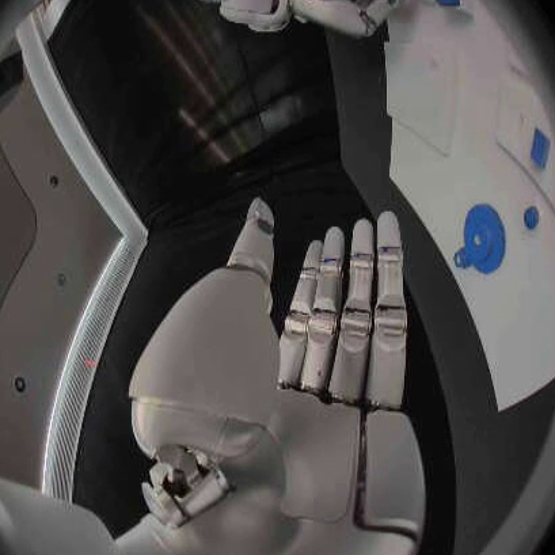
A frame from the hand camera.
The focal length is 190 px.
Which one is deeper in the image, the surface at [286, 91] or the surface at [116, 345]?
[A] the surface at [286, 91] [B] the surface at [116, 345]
[B]
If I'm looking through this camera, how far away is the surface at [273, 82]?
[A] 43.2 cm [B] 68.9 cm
[B]
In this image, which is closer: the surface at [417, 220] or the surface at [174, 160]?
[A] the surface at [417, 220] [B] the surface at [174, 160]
[A]
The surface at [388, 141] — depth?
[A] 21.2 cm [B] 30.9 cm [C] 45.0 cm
[B]
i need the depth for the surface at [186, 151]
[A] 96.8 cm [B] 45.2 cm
[A]
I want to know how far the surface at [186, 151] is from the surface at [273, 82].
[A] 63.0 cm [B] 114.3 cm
[A]
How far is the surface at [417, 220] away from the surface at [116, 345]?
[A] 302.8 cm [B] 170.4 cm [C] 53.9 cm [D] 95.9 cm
[B]
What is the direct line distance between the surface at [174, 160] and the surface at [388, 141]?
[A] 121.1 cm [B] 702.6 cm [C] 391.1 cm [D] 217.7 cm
[A]
